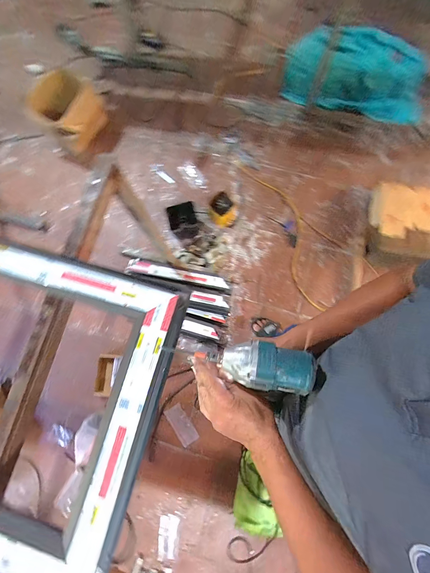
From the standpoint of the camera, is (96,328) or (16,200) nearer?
(96,328)

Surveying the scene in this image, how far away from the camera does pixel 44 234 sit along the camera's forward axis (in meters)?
1.421

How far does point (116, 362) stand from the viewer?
1.357m

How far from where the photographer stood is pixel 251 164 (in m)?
1.535

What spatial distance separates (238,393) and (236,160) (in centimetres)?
144.7

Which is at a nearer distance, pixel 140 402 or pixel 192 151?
pixel 140 402

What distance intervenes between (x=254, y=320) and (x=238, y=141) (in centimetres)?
107.7

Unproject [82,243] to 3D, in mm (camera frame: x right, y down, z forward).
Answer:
(-310, -101, 611)

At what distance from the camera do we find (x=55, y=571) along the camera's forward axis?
0.440m

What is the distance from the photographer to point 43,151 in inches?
62.39

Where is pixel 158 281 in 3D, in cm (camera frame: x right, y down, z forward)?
(-28.2, -2.7, 131.0)

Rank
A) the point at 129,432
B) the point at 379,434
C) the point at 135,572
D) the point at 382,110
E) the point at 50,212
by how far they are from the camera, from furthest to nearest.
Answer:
the point at 382,110 > the point at 50,212 > the point at 135,572 > the point at 129,432 > the point at 379,434

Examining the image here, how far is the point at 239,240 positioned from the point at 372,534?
1322mm

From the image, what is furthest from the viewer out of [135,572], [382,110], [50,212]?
[382,110]

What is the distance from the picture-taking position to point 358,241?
1458mm

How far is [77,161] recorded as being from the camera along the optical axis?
1574mm

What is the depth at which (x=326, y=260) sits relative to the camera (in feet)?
4.766

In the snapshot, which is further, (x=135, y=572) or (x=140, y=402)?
(x=135, y=572)

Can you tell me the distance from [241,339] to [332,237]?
76.6cm

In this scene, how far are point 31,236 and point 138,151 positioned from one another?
2.586 ft

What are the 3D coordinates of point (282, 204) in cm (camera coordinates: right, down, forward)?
(39.2, -47.6, 151.1)

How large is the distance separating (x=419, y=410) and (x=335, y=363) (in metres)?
0.138

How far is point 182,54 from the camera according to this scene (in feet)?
5.738
